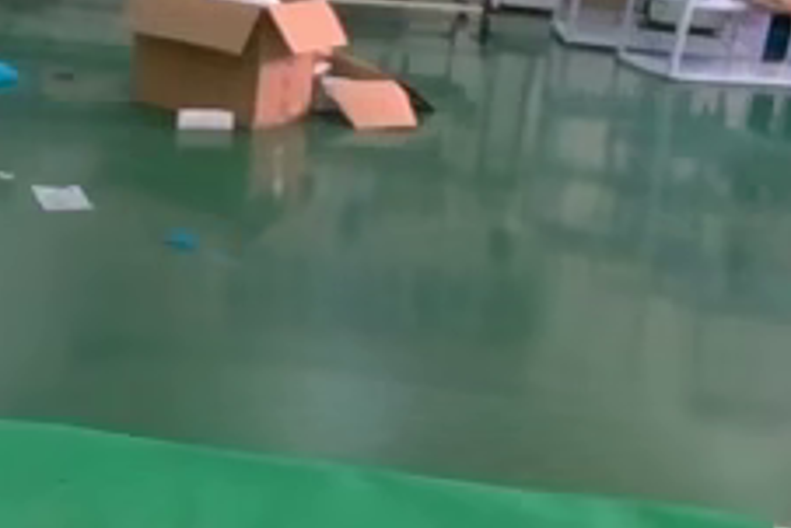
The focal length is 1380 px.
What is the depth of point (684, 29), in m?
5.095
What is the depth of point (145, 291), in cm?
304.7
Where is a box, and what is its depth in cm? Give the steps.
Pixel: (204, 54)
Opposite edges: (135, 51), (313, 65)
Apparent size = sqrt((313 - 135)^2 + (65 - 51)^2) = 179 px
True size: about 56.5 cm
Distance = focal length * true size / apparent size = 1380 * 56.5 / 179 = 435.6 cm
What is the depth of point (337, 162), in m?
4.028
